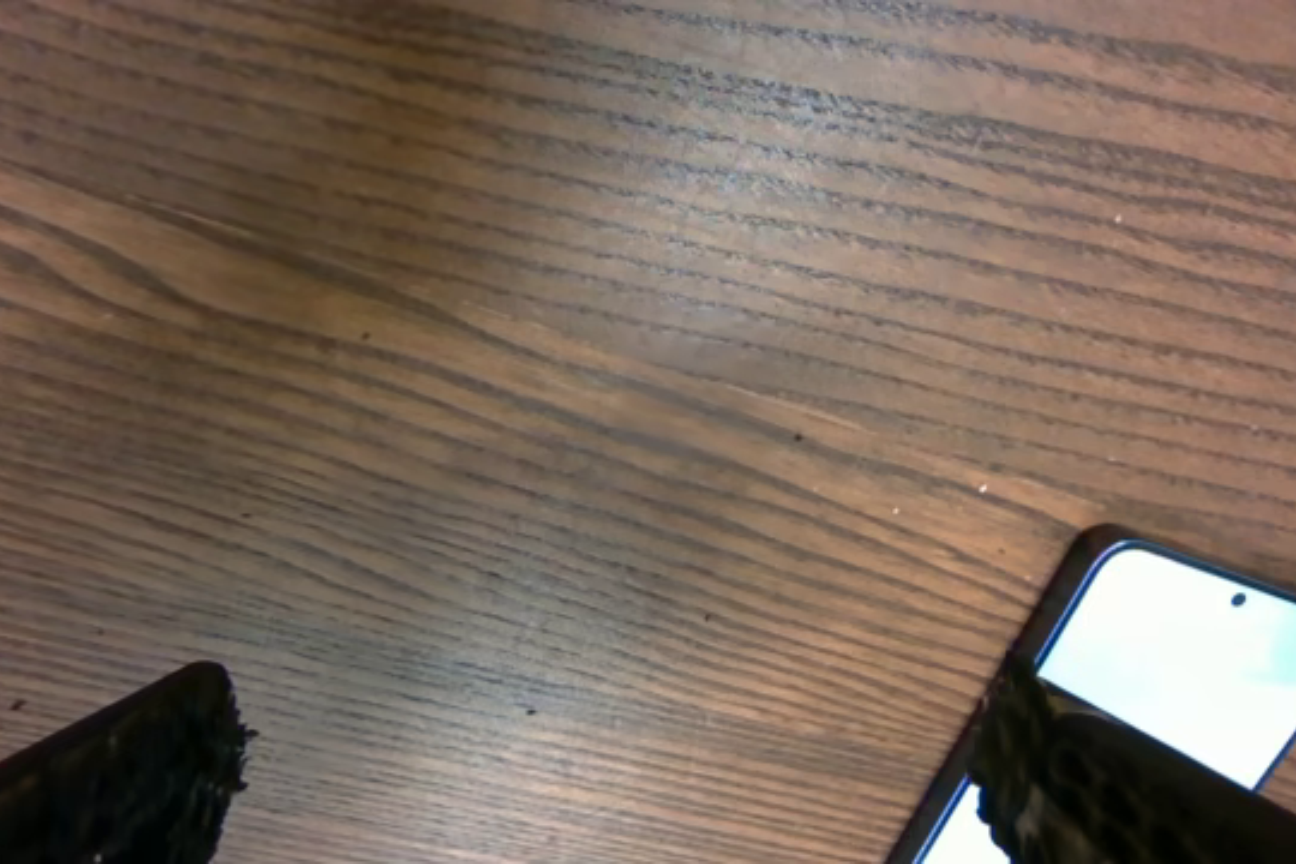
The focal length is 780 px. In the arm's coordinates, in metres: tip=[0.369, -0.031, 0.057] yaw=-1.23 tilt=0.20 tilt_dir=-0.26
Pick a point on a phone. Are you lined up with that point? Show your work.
Phone: pixel (1194, 649)
Spot straight below the gripper: (581, 507)
Gap right in the picture ~ 0.139 m
Gap up in the picture ~ -0.036 m
Picture right, in the arm's axes = (cos(yaw), sin(yaw)) = (cos(-1.23), sin(-1.23)) = (0.334, -0.942)
Picture up, in the arm's axes = (-sin(yaw), cos(yaw)) = (0.942, 0.334)
Move = gap right * picture right + gap up * picture up = 0.139 * (0.334, -0.942) + (-0.036) * (0.942, 0.334) = (0.013, -0.143) m
Target = tip + move = (0.369, -0.031) + (0.013, -0.143) = (0.382, -0.174) m
Length of the move = sqrt(0.013**2 + (-0.143)**2) = 0.144 m
Lined up (within 0.02 m)? 0.144 >= 0.02, so no
